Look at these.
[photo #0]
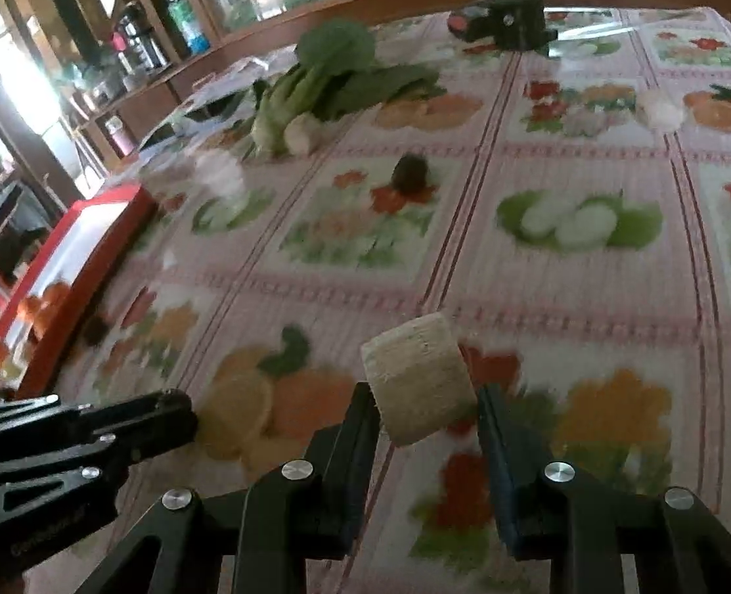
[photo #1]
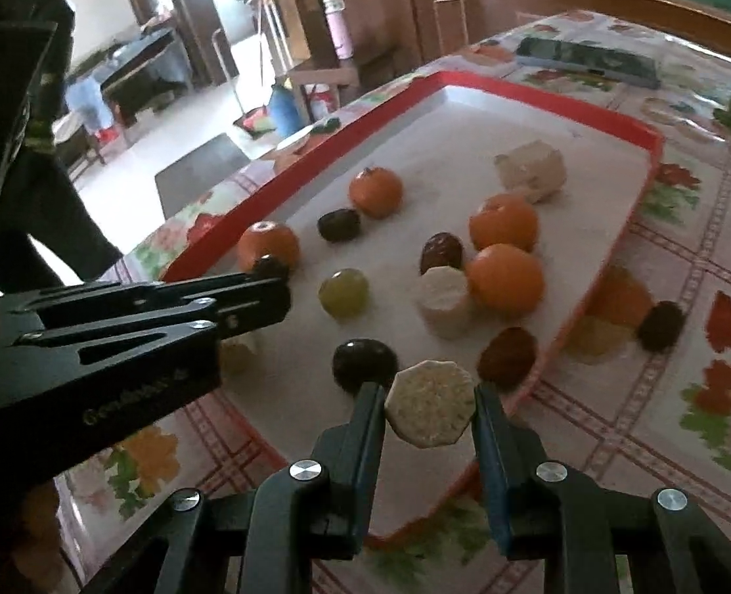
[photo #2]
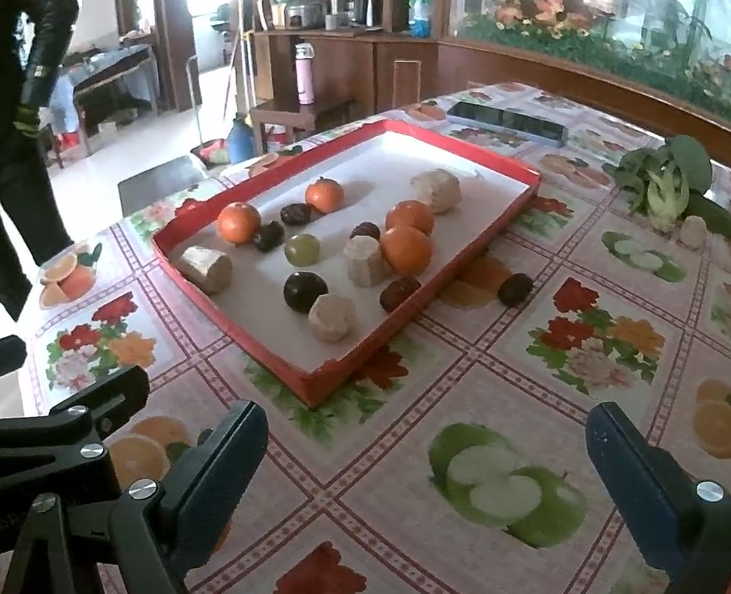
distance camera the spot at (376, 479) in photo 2 18.1 centimeters.
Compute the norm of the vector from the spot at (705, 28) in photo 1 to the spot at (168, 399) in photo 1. They're about 129.8 centimeters apart.
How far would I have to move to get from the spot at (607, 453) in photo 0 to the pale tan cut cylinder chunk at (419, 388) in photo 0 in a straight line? Roughly 7.1 centimeters in a straight line.
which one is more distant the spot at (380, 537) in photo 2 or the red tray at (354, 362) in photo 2 It's the red tray at (354, 362) in photo 2.
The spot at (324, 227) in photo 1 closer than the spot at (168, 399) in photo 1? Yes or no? No
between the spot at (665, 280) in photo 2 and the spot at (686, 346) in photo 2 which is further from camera The more distant is the spot at (665, 280) in photo 2.
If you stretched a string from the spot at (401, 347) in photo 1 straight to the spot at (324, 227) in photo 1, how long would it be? 9.1 centimeters or so.
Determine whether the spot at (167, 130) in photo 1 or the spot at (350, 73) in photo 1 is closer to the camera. the spot at (350, 73) in photo 1
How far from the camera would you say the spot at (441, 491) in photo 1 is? Its depth is about 14.3 centimeters.
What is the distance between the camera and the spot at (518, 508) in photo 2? Close to 16.3 centimeters.
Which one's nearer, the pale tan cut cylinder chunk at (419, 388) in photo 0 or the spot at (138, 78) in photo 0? Going with the pale tan cut cylinder chunk at (419, 388) in photo 0.
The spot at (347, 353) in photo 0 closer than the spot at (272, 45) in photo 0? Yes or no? Yes
